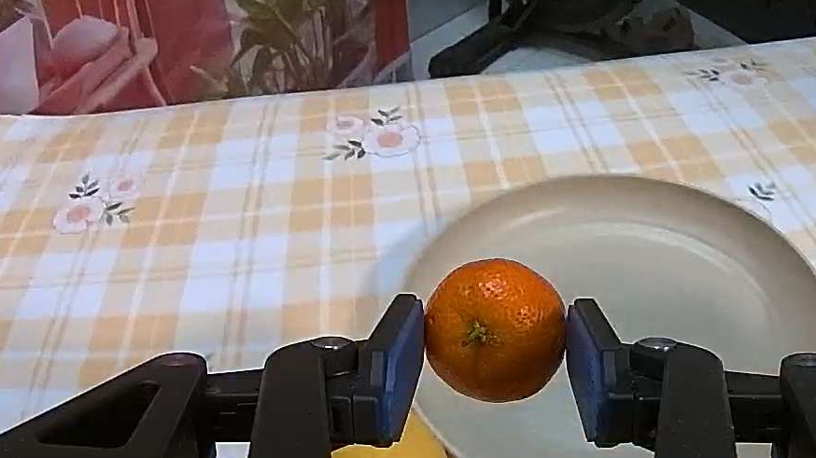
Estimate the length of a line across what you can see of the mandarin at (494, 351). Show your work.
Actual span ≈ 3.3 cm
Edges: (494, 258), (494, 403)
Span in pixels = 403 - 258 = 145 px
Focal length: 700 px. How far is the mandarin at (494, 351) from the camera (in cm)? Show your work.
Depth = focal length * actual span / span in pixels = 700 * 3.3 / 145 = 15.9 cm
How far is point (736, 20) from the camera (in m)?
1.29
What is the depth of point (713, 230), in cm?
34.7
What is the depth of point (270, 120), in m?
0.48
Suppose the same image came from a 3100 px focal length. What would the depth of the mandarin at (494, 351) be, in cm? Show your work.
Depth = focal length * actual span / span in pixels = 3100 * 3.3 / 145 = 70.6 cm
